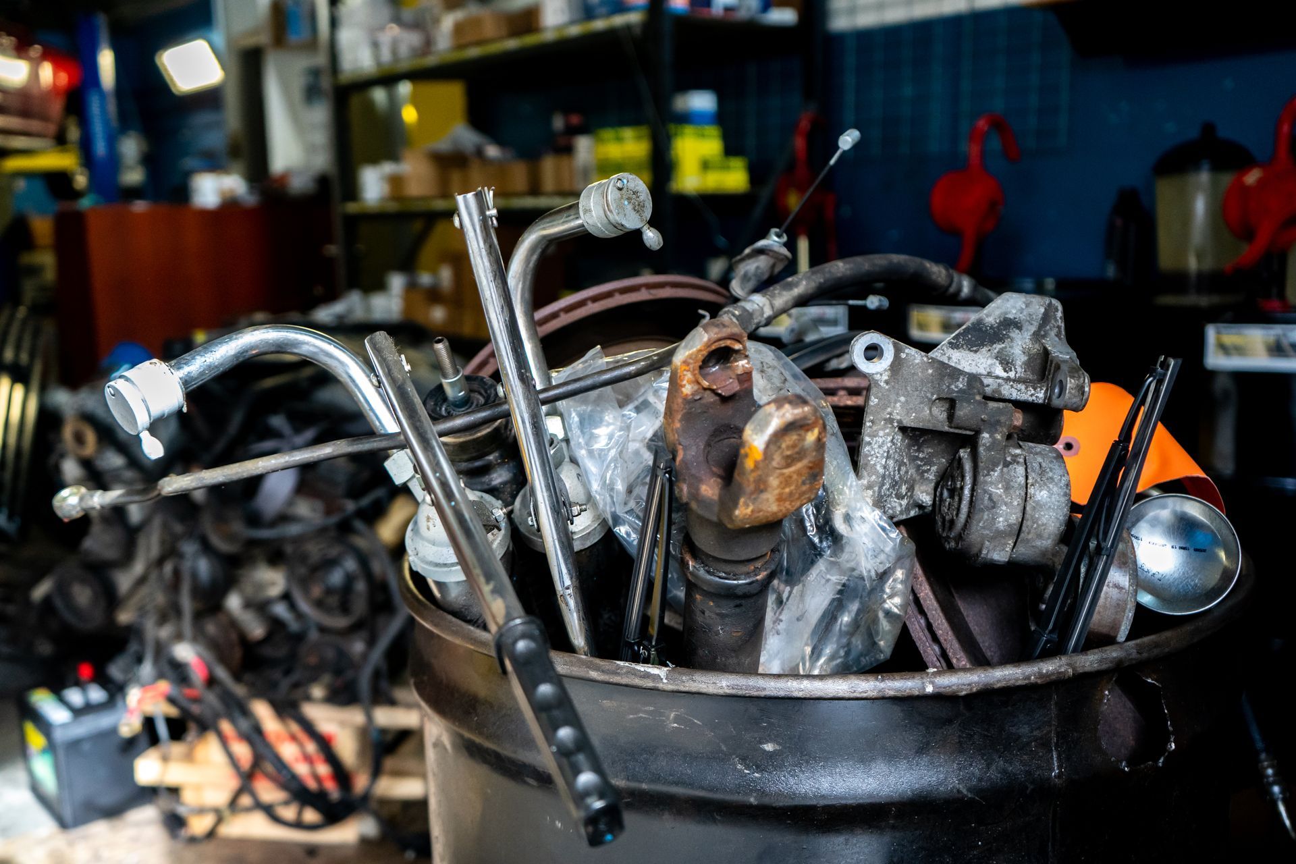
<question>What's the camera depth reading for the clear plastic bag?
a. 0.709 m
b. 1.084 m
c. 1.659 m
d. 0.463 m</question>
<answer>b. 1.084 m</answer>
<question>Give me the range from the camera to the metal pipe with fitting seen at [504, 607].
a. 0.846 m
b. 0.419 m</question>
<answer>a. 0.846 m</answer>
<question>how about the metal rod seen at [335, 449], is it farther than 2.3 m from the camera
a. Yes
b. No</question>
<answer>b. No</answer>
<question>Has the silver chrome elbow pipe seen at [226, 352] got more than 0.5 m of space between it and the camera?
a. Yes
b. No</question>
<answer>a. Yes</answer>
